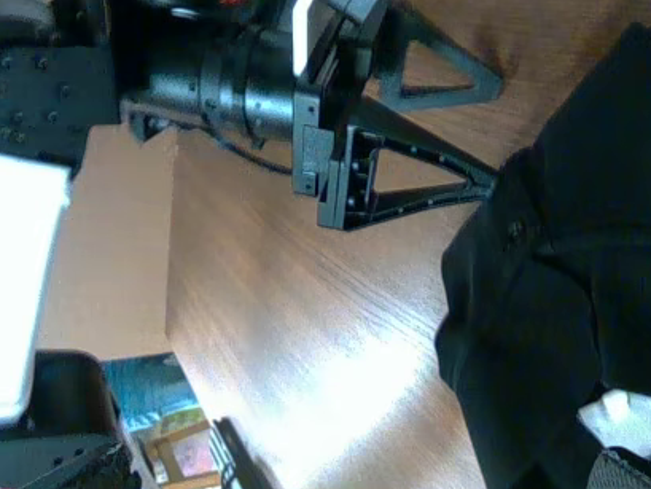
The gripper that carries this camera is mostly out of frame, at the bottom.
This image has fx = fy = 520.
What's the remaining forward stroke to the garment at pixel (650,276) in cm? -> Around 11.4 cm to go.
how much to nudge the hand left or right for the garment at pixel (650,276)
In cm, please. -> 11.3 cm to the right, more or less.
